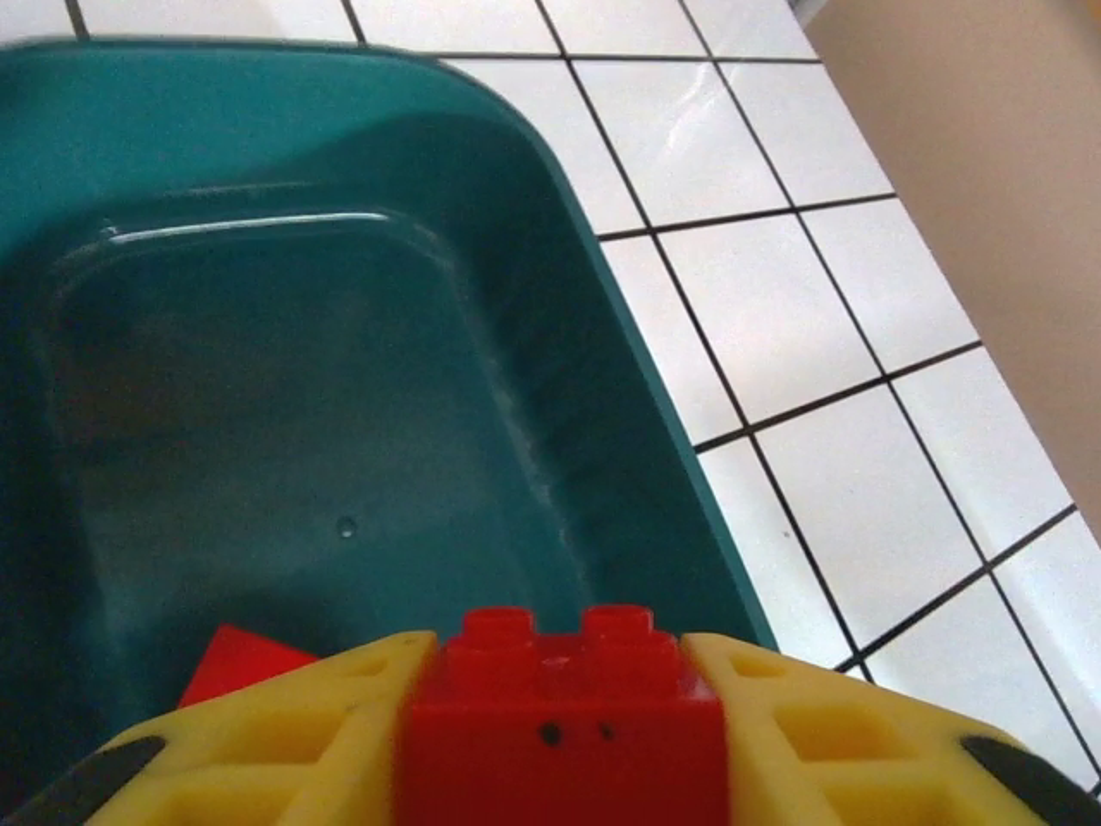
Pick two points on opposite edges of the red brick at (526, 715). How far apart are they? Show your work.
Real span ~ 3.2 cm
Edge pixels: (403, 715), (721, 715)
Span in the image = 721 - 403 = 318 px
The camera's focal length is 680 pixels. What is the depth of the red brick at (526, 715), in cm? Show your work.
Depth = focal length * real span / span in the image = 680 * 3.2 / 318 = 6.8 cm
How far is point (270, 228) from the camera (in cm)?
22.6
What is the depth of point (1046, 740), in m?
0.293
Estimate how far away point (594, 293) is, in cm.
20.0
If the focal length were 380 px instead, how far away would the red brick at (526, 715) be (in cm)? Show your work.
Depth = focal length * real span / span in the image = 380 * 3.2 / 318 = 3.8 cm
